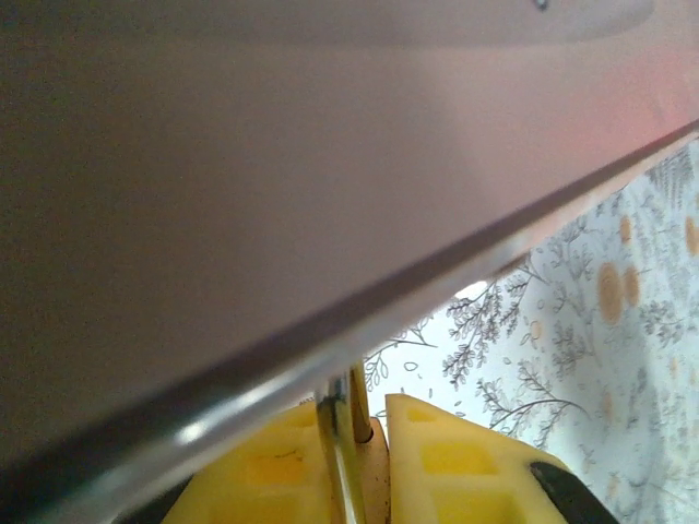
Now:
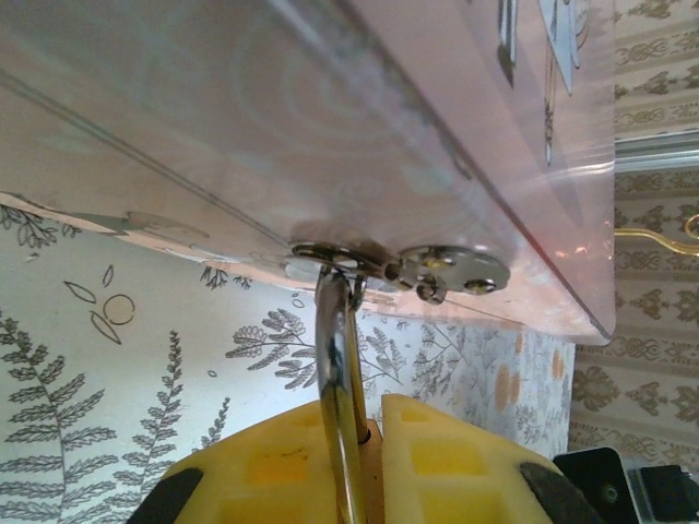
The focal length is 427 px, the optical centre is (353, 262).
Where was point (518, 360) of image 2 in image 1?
[628, 251]
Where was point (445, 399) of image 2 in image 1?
[516, 338]
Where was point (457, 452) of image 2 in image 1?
moved
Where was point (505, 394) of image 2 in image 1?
[616, 300]
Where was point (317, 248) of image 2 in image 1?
moved
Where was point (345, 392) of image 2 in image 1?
moved
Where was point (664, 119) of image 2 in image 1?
out of view
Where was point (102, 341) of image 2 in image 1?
out of view
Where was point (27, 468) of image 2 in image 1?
out of view
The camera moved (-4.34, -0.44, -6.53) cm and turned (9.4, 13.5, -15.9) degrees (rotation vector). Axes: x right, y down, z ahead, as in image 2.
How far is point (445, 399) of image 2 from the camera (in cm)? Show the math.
Match in image 1: (516, 338)
Lens distortion: small
Without the rotation = (516, 338) rotated by (-9.4, -13.5, 15.9) degrees = (379, 435)
Shift in x = 379 − 445 = -66 px
Pixels from centre = 379 − 353 = 26 px
Depth = (focal length × move right − pixels from centre × move ahead) ÷ shift = (427 × (-4.34) − 26 × (-6.53)) ÷ (-66) = (-1853.18 − (-169.78)) ÷ (-66) = -1683.4 ÷ (-66) = 25.5 cm
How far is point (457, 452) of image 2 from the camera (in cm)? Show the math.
Match in image 1: it moved, so can't triangulate
Estimated depth ≈ 7.1 cm
